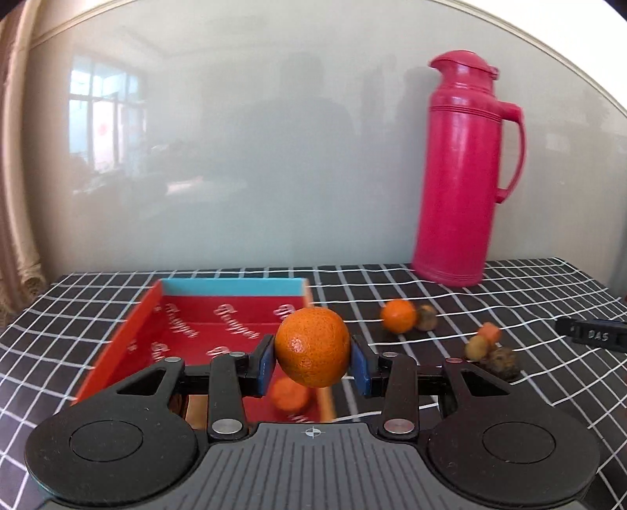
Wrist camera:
[INFO] width of the round orange at (312, 345) in scene: 0.03 m
[INFO] camera-to-round orange at (312, 345) distance: 0.12 m
